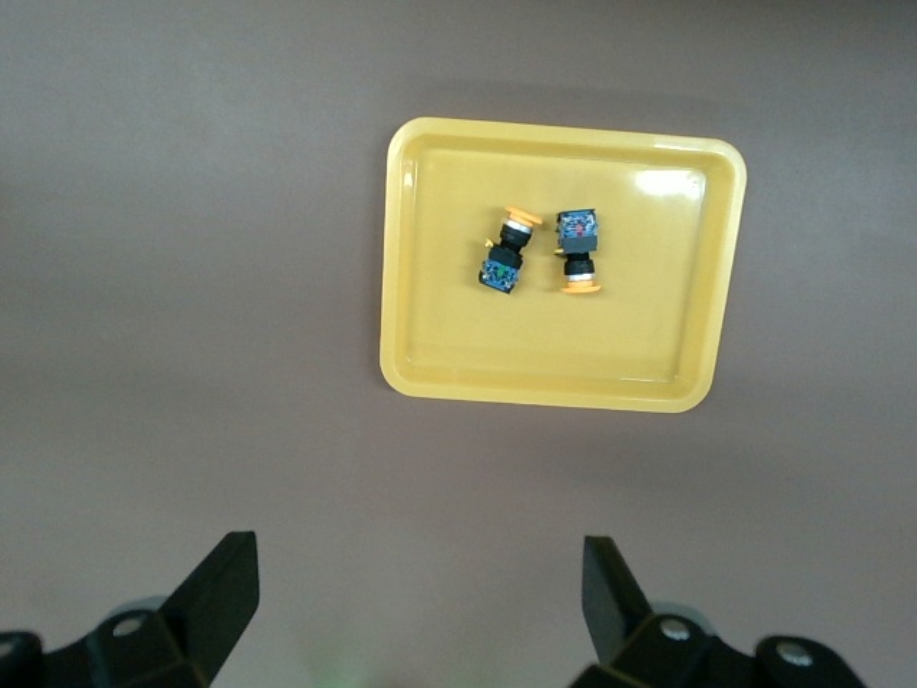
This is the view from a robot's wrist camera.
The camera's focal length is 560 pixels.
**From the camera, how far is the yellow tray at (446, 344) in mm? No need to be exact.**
~573 millimetres

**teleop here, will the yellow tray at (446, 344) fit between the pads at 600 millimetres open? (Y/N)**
Y

